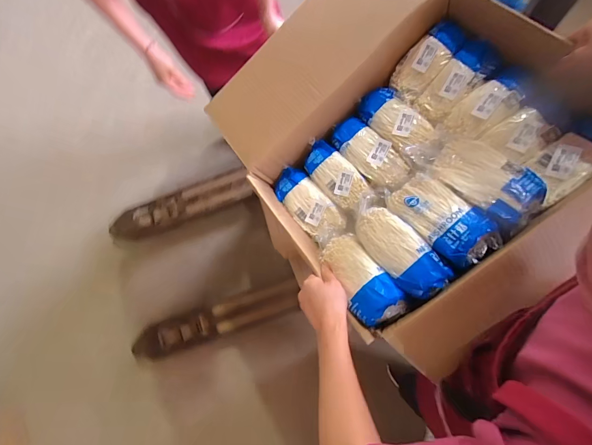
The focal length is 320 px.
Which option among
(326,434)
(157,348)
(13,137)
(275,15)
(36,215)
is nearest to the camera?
(326,434)

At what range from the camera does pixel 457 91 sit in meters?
0.56

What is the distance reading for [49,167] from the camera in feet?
4.87

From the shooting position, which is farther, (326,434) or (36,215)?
(36,215)

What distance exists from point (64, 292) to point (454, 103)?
73.64 inches

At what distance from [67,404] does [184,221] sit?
1.01 m

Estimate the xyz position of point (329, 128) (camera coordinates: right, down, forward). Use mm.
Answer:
(67, -191, 642)

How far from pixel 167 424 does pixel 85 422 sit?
36.3cm

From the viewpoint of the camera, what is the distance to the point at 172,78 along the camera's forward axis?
2.696ft

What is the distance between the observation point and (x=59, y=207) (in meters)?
1.56

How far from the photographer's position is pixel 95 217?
1604 mm

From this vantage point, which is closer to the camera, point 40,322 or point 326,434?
point 326,434

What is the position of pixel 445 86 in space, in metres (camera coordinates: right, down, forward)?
(0.271, -0.246, 0.570)

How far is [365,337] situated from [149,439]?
60.43 inches

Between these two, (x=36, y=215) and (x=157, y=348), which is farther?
(x=36, y=215)

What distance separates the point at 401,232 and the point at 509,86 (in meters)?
0.31

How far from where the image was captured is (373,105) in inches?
24.35

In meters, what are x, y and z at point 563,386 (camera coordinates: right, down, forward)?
(0.158, 0.097, 0.186)

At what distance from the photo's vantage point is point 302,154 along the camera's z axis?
0.66m

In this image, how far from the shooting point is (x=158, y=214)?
1.40 metres

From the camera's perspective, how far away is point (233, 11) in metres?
0.86

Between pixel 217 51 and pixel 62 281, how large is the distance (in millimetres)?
1399

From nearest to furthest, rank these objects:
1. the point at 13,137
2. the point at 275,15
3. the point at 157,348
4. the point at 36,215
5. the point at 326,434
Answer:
the point at 326,434
the point at 275,15
the point at 157,348
the point at 13,137
the point at 36,215
